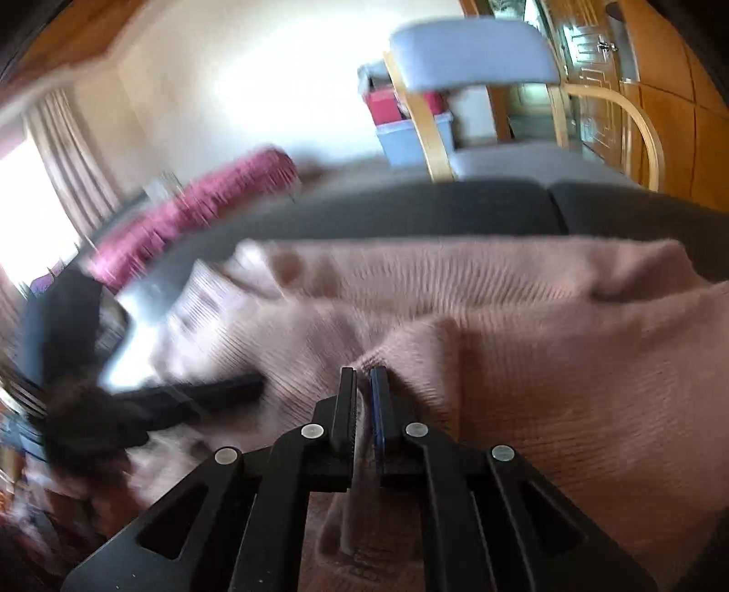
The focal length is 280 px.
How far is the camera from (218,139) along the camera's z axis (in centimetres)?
229.1

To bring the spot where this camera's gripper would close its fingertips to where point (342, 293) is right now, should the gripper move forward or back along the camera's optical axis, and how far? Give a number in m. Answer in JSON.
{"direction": "forward", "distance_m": 0.059}

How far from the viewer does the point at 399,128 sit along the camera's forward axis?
1681 mm

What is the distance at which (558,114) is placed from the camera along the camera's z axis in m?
0.513

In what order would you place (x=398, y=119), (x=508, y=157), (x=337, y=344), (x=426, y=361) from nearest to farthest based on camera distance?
1. (x=426, y=361)
2. (x=337, y=344)
3. (x=508, y=157)
4. (x=398, y=119)

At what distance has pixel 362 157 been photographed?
7.536 ft

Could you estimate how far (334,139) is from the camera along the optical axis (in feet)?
7.204

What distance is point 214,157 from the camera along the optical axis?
2.458 metres

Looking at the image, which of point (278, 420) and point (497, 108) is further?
point (497, 108)

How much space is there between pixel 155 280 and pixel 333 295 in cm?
53.7

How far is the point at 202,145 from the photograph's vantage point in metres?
2.339

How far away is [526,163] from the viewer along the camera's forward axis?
494 millimetres

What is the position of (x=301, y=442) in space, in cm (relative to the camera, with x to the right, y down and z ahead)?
(-1.8, 4.3, 7.8)

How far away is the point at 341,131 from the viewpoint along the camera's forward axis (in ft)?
6.988

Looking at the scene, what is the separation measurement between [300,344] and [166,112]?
3.581 meters

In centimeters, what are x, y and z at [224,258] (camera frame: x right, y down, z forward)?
(-20.9, -7.1, 39.5)

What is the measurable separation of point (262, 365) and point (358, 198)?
27.6 cm

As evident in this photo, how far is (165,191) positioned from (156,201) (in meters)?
0.183

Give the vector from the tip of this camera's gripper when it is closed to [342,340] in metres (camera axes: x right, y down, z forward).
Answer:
(-0.011, -0.016, 0.026)

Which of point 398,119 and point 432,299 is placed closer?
point 432,299

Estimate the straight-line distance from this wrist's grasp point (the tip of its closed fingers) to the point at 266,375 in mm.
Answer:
67

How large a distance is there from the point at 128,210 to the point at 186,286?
9.781ft

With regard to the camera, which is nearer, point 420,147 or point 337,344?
point 337,344

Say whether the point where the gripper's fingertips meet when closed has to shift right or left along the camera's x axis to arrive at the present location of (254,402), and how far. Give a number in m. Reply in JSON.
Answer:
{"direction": "left", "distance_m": 0.065}

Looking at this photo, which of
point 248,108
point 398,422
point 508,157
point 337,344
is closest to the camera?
point 398,422

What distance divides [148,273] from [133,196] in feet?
8.974

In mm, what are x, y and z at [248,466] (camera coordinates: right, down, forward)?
(-33, 49, 69)
